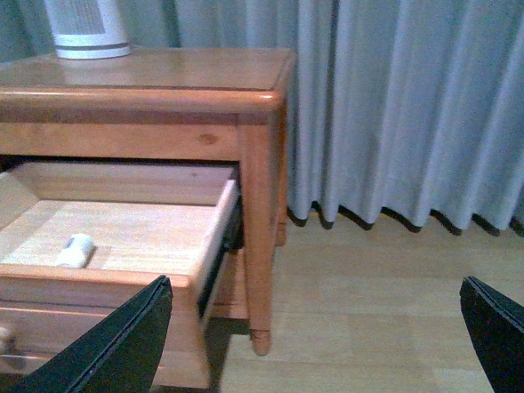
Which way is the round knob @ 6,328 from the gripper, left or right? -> Left
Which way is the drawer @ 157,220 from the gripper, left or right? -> Left
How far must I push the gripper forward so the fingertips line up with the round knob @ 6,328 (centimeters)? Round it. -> 15 centimeters
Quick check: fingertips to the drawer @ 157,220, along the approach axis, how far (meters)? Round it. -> 0.34 meters
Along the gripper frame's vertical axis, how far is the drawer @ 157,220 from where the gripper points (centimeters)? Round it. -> 19 centimeters down
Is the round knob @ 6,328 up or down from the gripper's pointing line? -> Down
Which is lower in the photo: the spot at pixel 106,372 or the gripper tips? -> The spot at pixel 106,372
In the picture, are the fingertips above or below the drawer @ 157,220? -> Below
